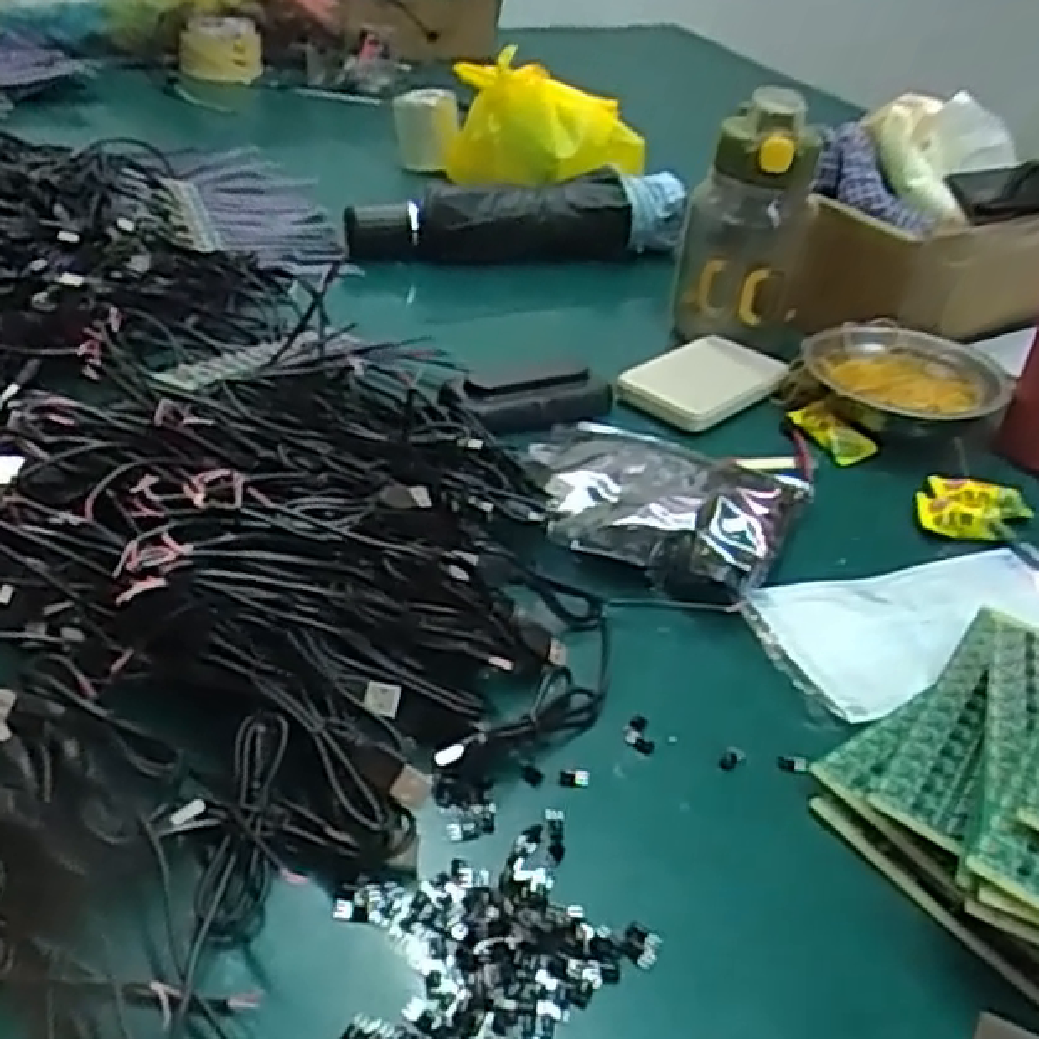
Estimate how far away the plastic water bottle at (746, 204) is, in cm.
73.1
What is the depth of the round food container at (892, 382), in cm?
69.3
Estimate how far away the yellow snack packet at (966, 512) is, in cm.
60.6
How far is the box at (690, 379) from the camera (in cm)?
71.0
